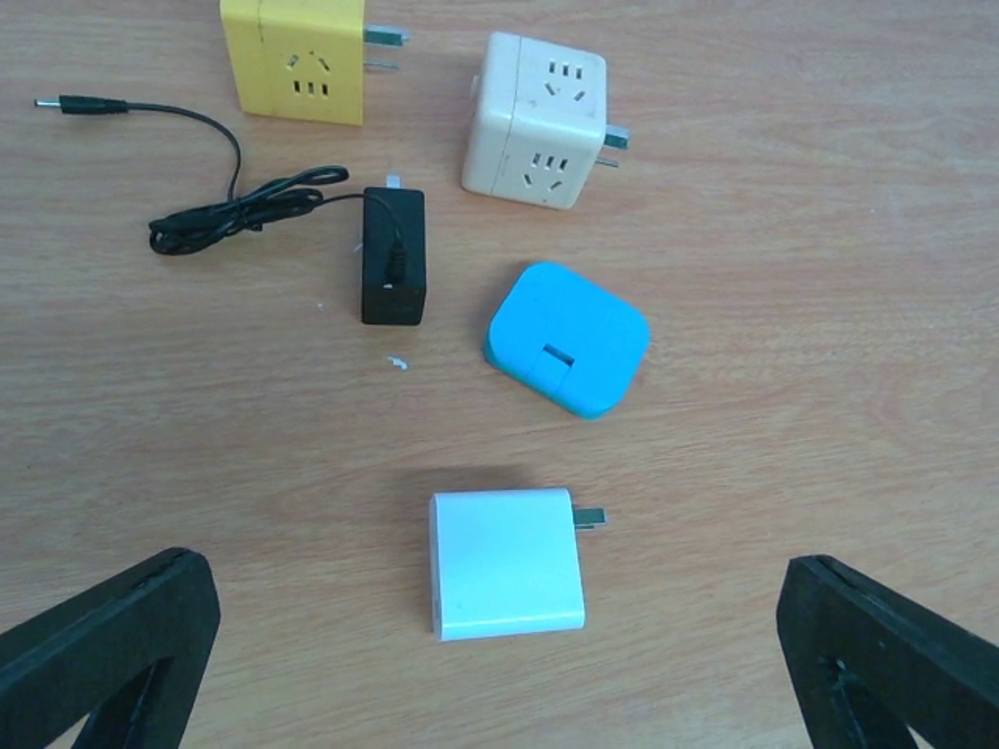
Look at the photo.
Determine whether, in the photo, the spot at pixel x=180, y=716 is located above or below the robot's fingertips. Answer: below
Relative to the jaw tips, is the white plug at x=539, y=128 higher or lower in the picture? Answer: higher
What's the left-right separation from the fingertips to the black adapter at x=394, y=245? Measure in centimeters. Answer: 4.1 left
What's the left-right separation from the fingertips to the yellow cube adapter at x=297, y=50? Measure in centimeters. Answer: 9.1 left
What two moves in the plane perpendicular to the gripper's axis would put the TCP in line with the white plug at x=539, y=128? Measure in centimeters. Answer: 1.5 right, then 5.1 up
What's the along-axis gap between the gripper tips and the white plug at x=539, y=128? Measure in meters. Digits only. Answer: 0.211
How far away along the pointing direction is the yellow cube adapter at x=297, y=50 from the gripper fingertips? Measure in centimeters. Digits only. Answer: 22.7
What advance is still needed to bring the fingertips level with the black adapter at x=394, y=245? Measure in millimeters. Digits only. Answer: 156
